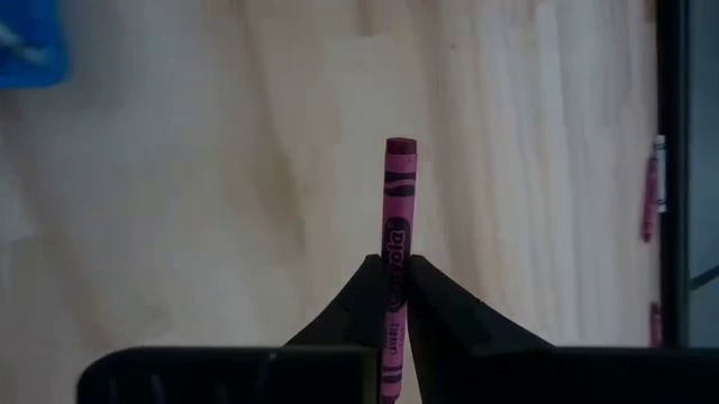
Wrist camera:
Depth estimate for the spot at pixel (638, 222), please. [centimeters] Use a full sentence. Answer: From where the picture was taken, the spot at pixel (638, 222) is about 38.9 cm away.
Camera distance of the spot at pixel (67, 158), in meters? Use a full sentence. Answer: The spot at pixel (67, 158) has a depth from the camera of 0.196 m.
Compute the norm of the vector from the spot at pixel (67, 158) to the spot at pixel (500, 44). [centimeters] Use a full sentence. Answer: The distance separating the spot at pixel (67, 158) and the spot at pixel (500, 44) is roughly 30.5 cm.
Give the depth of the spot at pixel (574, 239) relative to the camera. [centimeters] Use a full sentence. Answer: The distance from the camera to the spot at pixel (574, 239) is 35.5 cm.
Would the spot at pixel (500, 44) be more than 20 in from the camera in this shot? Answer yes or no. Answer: No
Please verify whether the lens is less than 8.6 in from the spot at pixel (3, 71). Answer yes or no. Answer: Yes
